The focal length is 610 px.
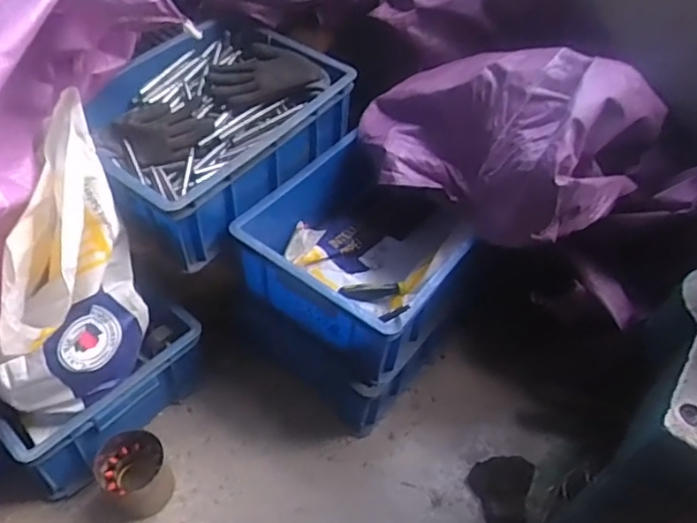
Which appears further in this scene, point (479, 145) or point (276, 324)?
point (276, 324)

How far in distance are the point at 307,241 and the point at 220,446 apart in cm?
35.8

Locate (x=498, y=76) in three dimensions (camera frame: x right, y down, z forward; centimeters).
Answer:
(21.4, -26.4, 86.3)

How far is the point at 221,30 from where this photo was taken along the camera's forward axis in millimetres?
1054

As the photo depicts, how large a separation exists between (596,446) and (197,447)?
24.65 inches

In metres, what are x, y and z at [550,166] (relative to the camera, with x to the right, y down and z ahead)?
(0.253, -0.119, 0.757)

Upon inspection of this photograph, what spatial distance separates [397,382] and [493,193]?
1.253 feet

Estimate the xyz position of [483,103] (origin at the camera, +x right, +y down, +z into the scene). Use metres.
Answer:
(0.195, -0.228, 0.875)

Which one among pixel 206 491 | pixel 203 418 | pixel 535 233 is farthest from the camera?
pixel 203 418

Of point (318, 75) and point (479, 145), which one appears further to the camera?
point (318, 75)

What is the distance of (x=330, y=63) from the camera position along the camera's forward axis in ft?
3.27

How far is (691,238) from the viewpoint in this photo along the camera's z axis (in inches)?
30.31

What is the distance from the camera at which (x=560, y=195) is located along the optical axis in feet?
2.51

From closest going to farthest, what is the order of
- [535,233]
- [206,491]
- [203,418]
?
[535,233] < [206,491] < [203,418]

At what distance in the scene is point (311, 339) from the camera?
930mm

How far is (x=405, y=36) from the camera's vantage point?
3.594ft

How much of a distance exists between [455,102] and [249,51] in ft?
1.22

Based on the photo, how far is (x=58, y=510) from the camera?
872 mm

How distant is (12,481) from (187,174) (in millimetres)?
504

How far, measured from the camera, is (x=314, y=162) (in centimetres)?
101.0

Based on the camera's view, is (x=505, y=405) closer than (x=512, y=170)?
No

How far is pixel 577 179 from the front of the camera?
760 mm

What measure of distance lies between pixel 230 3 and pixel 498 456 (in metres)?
0.88
